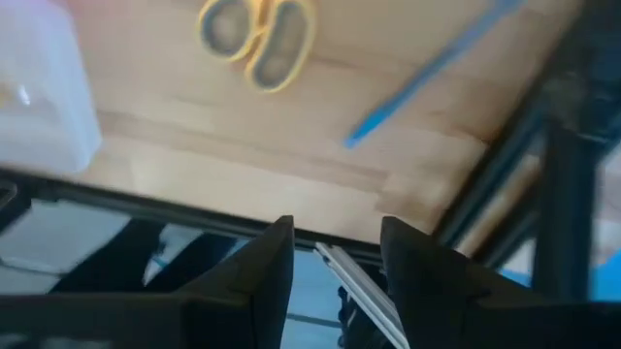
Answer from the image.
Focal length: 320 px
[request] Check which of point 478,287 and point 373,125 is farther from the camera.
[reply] It would be point 373,125.
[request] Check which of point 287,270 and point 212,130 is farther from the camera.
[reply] It would be point 212,130.
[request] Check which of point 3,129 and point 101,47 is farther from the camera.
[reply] It would be point 3,129.
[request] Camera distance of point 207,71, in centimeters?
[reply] Close to 23.1 centimeters.
